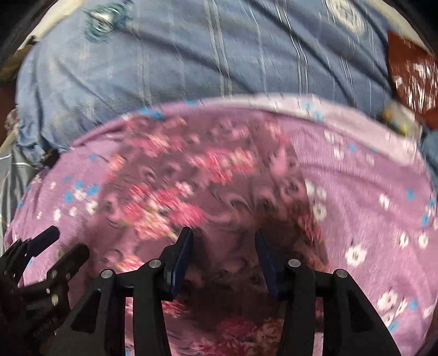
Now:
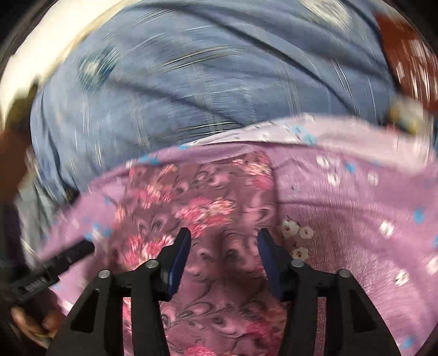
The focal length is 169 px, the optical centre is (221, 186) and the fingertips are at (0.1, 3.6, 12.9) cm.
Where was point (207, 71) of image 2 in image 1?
[228, 37]
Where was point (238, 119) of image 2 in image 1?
[250, 86]
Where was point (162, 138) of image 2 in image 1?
[167, 95]
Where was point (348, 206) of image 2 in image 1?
[356, 175]
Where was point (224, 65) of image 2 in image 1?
[244, 35]
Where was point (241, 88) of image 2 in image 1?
[257, 59]
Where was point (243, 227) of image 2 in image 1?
[272, 176]
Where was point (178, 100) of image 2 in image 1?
[194, 59]
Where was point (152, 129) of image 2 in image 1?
[159, 83]
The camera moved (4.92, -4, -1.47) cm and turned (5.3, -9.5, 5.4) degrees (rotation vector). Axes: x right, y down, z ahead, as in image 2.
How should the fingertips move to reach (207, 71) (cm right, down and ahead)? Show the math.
Same point in image 1: (228, 37)
Lens distortion: large, but it has little effect on this depth
With the camera's turn undone = (228, 37) rotated by (-5.3, 9.5, -5.4) degrees = (242, 60)
Disparity in x = 242 - 207 = 35 px
Pixels from centre = 242 - 221 = 21 px
Depth = (focal length * move right - pixels from centre * move ahead) / disparity = (169 * 4.92 - 21 * (-1.47)) / 35 = (831.48 - (-30.87)) / 35 = 862.35 / 35 = 24.6 cm
Right of the camera ≈ -2.4 cm
Down from the camera ≈ -20.2 cm
From the fingertips = (right, down, depth) - fingertips = (-2.4, -20.2, 24.6) - (0.1, 3.6, 12.9) = (-2.5, -23.8, 11.7) cm
Would the fingertips close on that exact spot? no
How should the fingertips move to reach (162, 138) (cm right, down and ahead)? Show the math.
Same point in image 1: (167, 95)
Lens distortion: too large to triangulate
Depth ≈ 30.8 cm
Right of the camera ≈ -11.6 cm
Down from the camera ≈ -9.5 cm
From the fingertips = (right, down, depth) - fingertips = (-11.6, -9.5, 30.8) - (0.1, 3.6, 12.9) = (-11.7, -13.1, 17.9) cm
Would the fingertips close on that exact spot? no
